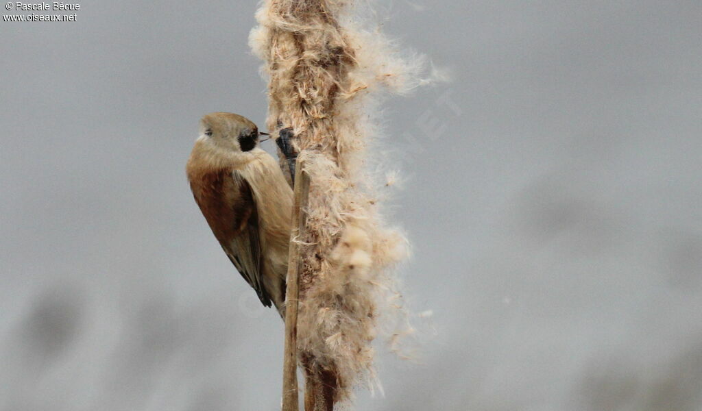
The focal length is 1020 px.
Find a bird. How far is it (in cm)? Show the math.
Location: (243, 201)
Edges: (214, 113), (282, 315)
Apparent span = √((282 − 214)² + (315 − 113)²) = 213 px
Actual span ≈ 8.5 cm
Distance = focal length × actual span / apparent span = 1020 × 8.5 / 213 = 40.7 cm
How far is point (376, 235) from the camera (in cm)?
33.4
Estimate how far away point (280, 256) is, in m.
0.414
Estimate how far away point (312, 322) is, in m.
0.329
